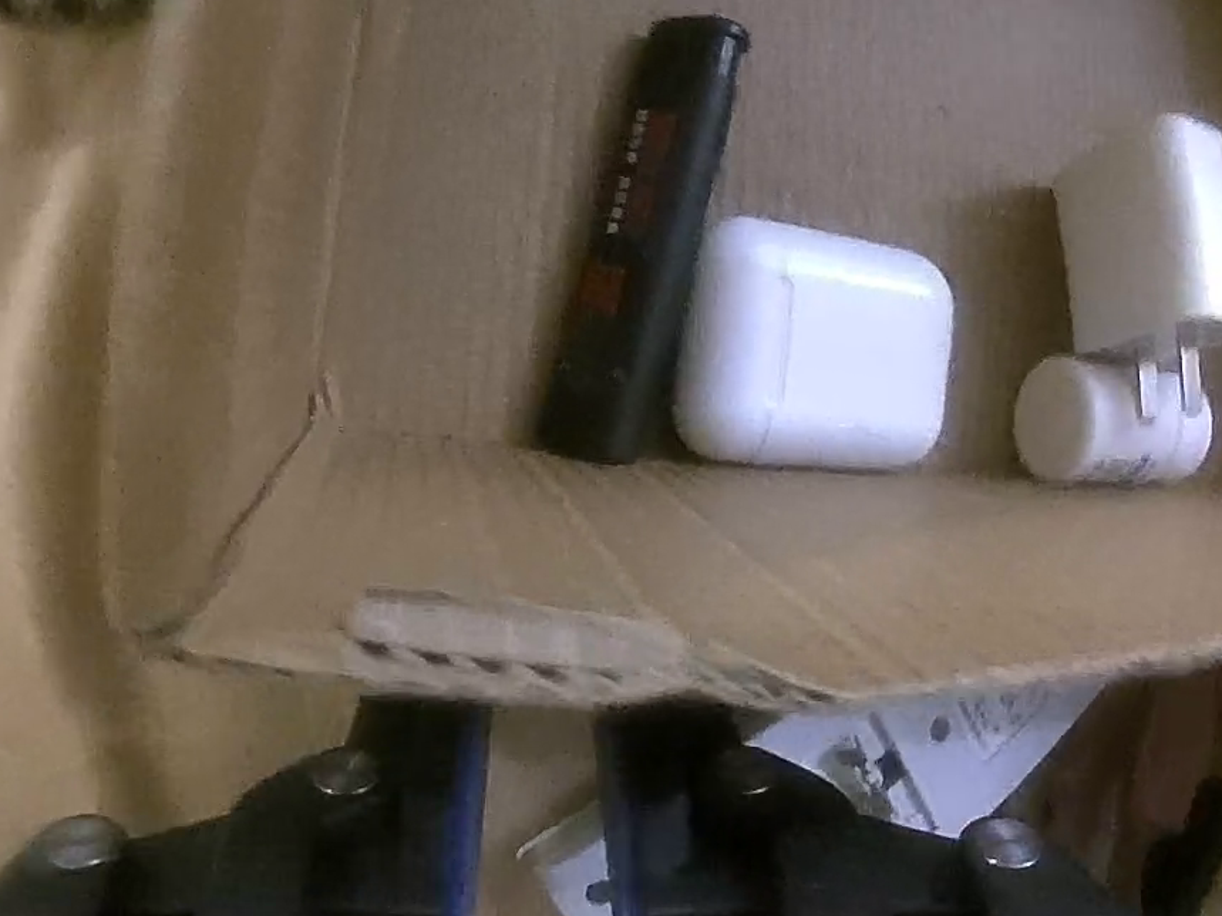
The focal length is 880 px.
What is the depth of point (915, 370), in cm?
14.8
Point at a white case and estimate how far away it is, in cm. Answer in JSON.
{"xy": [814, 342], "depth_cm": 14.4}
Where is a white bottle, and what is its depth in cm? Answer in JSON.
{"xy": [1103, 423], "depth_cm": 14.9}
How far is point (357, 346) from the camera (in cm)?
14.7
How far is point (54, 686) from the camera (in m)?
0.12
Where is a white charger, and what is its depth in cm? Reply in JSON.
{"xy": [1154, 238], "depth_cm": 13.8}
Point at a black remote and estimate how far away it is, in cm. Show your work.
Pixel: (645, 245)
Edge pixels: (589, 224), (700, 250)
Span in pixels = √((700 - 589)² + (250 - 224)²) = 114 px
Actual span ≈ 2.0 cm
Depth = focal length × actual span / span in pixels = 880 × 2.0 / 114 = 15.4 cm
